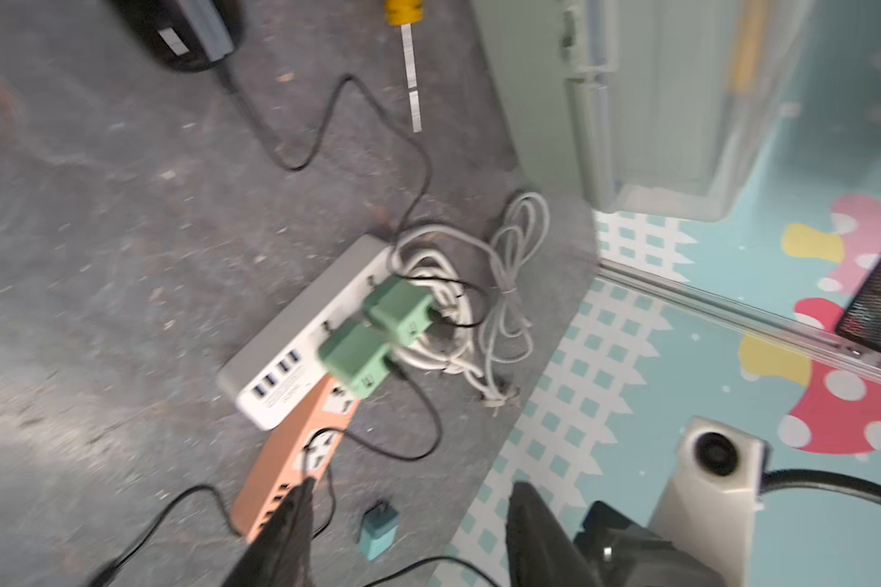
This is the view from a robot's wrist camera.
(1) Estimate the camera's range to the green adapter near (397, 308). Round it.
Solution: 32 cm.
(2) The green adapter near (397, 308) width? Round it.
Solution: 5 cm.
